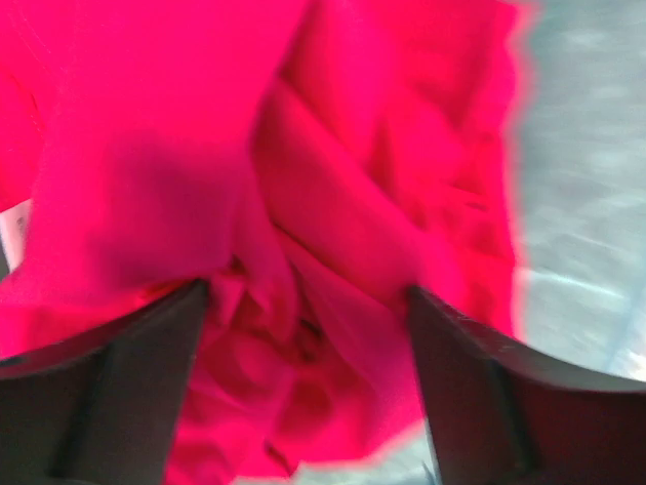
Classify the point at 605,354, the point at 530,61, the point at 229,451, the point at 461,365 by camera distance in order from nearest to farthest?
the point at 461,365, the point at 229,451, the point at 530,61, the point at 605,354

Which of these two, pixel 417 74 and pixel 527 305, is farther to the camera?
pixel 527 305

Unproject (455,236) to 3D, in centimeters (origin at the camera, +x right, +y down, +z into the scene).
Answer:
(5.9, -0.3, 17.8)

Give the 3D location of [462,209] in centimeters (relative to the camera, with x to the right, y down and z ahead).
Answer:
(6.1, -1.4, 17.4)

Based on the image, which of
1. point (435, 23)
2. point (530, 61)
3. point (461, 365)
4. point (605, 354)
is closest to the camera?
point (461, 365)

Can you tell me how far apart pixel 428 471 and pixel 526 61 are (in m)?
0.319

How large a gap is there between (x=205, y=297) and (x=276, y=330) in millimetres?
30

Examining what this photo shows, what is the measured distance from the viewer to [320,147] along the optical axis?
5.07 inches

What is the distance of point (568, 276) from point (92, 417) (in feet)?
0.894

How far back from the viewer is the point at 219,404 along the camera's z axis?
0.160 meters

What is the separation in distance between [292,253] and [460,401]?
73mm

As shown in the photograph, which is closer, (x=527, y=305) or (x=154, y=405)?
(x=154, y=405)

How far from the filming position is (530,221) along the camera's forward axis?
23.2 centimetres

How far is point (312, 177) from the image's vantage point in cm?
13.2

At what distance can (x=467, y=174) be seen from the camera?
0.555ft

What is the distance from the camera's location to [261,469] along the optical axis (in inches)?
7.31

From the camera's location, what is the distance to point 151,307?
11.5 centimetres

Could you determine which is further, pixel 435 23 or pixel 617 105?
pixel 617 105

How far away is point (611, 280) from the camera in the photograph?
0.267 metres

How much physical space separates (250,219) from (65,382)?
0.241 ft

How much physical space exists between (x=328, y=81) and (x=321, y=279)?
0.066m

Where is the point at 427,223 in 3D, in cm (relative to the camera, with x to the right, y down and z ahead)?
(4.0, -0.8, 15.6)

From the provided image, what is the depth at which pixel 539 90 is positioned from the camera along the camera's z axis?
19.6 centimetres
